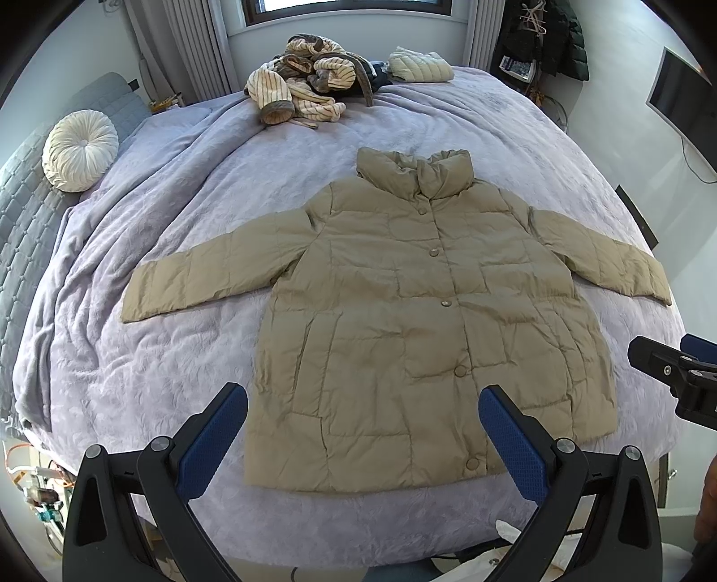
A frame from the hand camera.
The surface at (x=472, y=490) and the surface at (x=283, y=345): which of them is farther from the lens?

the surface at (x=283, y=345)

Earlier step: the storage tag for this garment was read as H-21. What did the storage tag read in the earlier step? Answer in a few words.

It read H-21.

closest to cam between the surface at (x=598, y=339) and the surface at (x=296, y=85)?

the surface at (x=598, y=339)

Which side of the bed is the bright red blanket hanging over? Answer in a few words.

The blanket is pale lavender-grey, not red.

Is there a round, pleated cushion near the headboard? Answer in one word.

Yes

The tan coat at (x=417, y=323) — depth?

about 37.2cm

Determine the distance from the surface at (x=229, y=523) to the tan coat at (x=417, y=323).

about 39.4cm

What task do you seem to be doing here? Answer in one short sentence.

I seem to be laying out or folding a garment on a bed.

